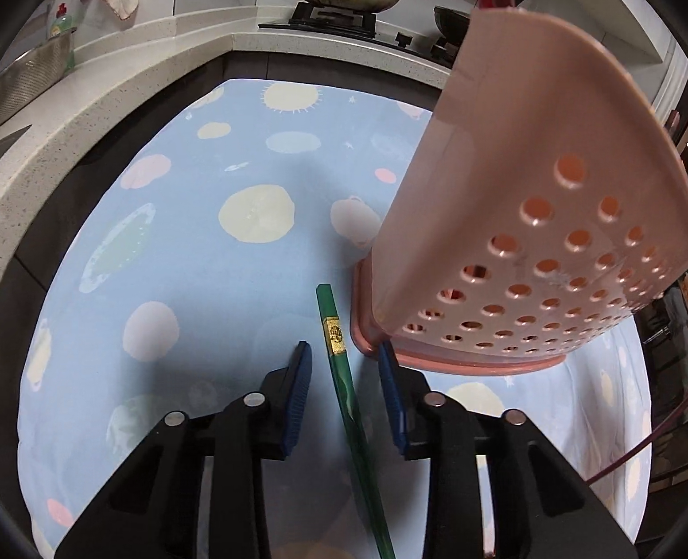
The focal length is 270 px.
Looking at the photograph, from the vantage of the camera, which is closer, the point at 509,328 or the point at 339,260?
the point at 509,328

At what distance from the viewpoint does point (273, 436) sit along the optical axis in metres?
0.065

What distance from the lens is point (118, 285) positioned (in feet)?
0.360

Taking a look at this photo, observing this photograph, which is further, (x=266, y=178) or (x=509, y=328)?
(x=266, y=178)

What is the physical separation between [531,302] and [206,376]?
0.136 meters

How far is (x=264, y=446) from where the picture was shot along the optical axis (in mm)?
62

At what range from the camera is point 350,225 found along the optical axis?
17.0 cm

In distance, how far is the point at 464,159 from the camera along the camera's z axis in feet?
0.201

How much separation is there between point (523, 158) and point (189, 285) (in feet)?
0.471

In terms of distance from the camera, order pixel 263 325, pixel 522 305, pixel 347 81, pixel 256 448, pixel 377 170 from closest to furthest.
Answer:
1. pixel 256 448
2. pixel 522 305
3. pixel 263 325
4. pixel 377 170
5. pixel 347 81

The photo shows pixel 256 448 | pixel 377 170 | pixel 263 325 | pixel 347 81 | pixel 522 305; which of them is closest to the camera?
pixel 256 448

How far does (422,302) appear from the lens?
0.305ft

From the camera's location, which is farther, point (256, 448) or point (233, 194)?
point (233, 194)

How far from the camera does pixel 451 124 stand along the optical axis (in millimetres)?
69

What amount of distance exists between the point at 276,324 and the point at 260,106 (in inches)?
9.29

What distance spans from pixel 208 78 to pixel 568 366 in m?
0.611

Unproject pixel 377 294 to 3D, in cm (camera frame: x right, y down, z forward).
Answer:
(1.4, 0.6, 11.8)

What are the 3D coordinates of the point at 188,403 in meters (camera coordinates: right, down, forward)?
(-0.067, 0.053, 0.095)

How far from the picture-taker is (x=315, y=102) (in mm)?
251

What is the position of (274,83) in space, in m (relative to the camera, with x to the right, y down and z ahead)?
(-0.083, -0.235, 0.259)

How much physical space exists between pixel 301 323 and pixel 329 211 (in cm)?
7.7

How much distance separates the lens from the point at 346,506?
8.8 cm

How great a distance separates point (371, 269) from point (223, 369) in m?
0.085
